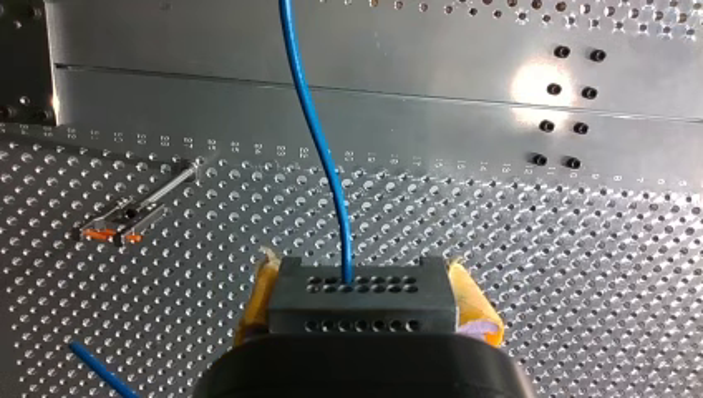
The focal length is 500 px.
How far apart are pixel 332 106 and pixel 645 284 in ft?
1.12

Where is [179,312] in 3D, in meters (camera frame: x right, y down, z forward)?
(-0.168, 0.097, 0.485)

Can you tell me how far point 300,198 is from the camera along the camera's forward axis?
45.3cm

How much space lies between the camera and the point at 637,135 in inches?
17.14

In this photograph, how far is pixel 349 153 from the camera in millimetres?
438

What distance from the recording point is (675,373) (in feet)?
1.69

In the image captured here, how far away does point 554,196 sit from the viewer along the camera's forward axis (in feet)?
1.48

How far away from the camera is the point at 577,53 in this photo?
414 mm

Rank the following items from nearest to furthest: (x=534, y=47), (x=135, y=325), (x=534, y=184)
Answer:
1. (x=534, y=47)
2. (x=534, y=184)
3. (x=135, y=325)

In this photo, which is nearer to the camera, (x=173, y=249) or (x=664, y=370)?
(x=173, y=249)

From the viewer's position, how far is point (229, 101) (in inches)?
16.67

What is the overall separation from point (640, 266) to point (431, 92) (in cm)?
26.2

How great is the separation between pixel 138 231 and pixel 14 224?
237 mm

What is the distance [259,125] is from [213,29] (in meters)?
0.08

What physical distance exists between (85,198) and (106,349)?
6.13 inches

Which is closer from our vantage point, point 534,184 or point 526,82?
point 526,82

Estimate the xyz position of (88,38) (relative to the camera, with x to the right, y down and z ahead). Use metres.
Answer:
(-0.215, -0.141, 0.407)

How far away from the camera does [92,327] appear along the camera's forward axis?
489mm

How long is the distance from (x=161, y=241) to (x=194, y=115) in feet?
0.40

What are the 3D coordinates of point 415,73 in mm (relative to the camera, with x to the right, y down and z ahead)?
(51, -116, 418)

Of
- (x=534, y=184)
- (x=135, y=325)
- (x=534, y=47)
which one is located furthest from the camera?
(x=135, y=325)

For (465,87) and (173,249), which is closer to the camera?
(465,87)

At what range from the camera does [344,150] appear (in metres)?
0.44
